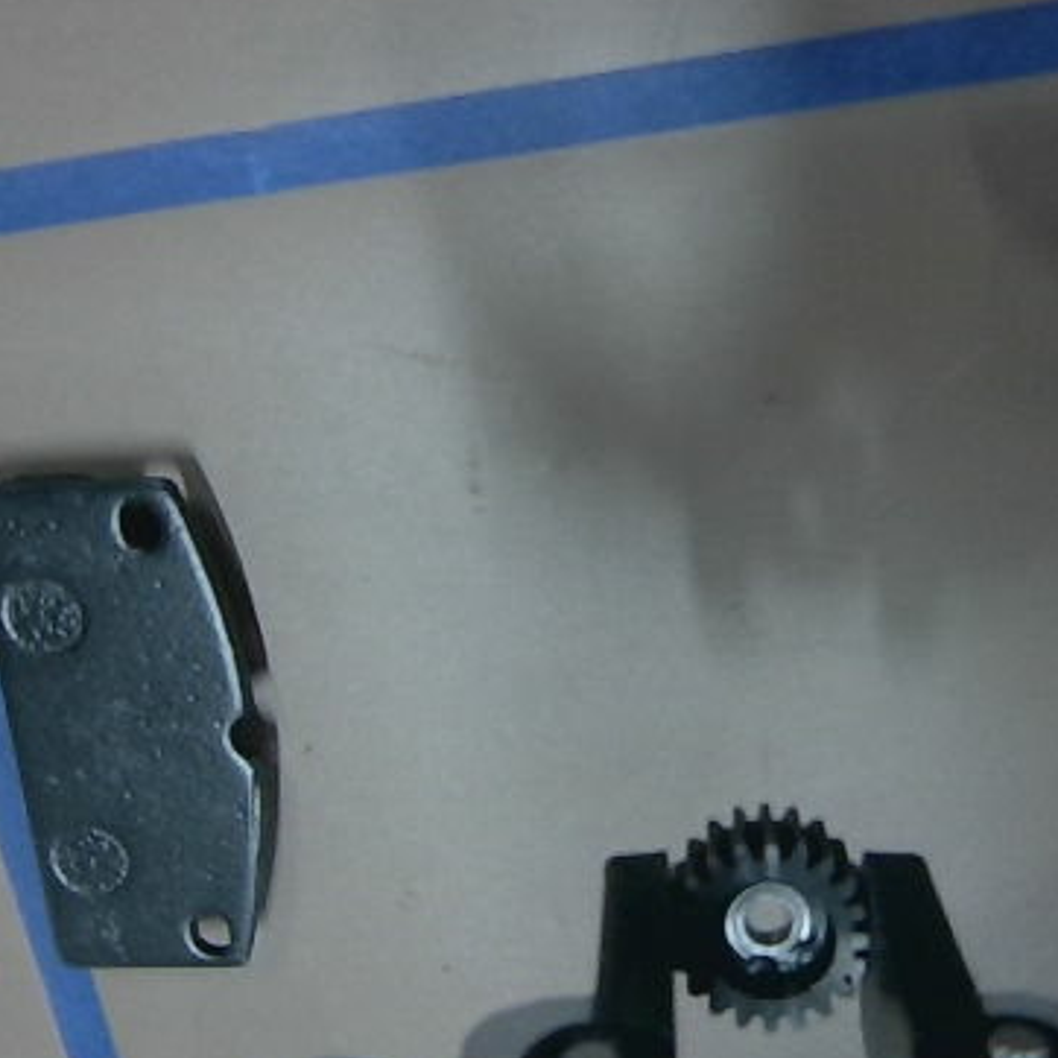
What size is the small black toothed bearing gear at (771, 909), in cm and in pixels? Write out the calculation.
Physical span: about 2.3 cm
Opposite edges: (767, 807), (776, 1023)
Span in pixels = sqrt((776 - 767)^2 + (1023 - 807)^2) = 216 px
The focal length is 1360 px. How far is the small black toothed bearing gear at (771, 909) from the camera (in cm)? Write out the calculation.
Depth = focal length * physical span / span in pixels = 1360 * 2.3 / 216 = 14.5 cm
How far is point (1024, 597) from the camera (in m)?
0.216
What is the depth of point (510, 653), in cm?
22.5
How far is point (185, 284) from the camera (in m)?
0.211
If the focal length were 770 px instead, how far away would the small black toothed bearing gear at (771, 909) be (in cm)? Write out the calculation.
Depth = focal length * physical span / span in pixels = 770 * 2.3 / 216 = 8.2 cm
